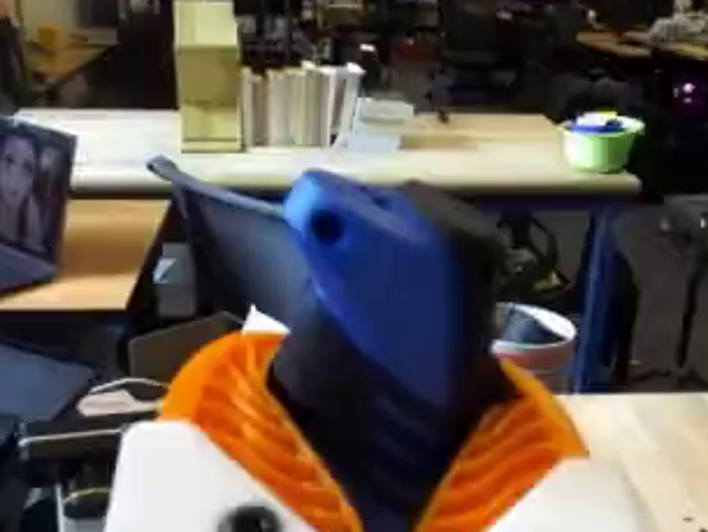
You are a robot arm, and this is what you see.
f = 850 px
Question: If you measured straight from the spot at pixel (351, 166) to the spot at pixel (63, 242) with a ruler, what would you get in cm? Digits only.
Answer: 87

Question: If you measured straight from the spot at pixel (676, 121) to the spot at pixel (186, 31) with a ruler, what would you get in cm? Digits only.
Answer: 310

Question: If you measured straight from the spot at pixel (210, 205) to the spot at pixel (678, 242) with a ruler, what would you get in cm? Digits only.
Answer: 304

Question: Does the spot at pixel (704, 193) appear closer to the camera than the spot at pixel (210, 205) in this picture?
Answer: no

